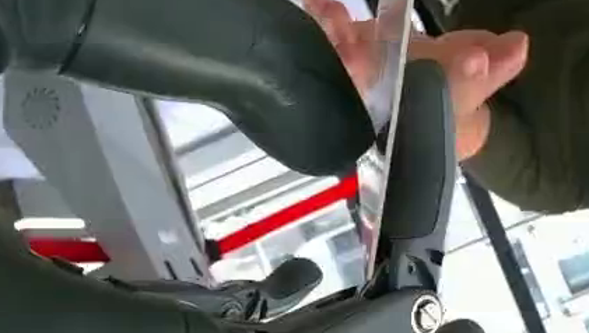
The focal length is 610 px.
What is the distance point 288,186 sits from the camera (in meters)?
3.745

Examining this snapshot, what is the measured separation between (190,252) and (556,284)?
8.195 feet

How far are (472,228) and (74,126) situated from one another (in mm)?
2593

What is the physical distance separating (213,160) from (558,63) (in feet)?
9.888

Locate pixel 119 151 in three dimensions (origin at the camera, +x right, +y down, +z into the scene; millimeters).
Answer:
(-359, -30, 1330)

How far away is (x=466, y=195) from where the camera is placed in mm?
3410

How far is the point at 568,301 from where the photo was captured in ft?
10.321

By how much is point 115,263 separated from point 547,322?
2688 millimetres

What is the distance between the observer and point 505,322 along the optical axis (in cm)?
325.3

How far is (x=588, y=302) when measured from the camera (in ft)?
10.192

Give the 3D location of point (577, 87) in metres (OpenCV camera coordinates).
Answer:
(0.317, -0.089, 0.644)

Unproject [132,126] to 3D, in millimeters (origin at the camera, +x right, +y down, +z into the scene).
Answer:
(-363, -90, 1448)

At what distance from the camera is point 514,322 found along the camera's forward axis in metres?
3.233

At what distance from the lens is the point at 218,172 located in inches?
143.20

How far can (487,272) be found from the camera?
3329 mm

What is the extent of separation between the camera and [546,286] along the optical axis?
3202 millimetres
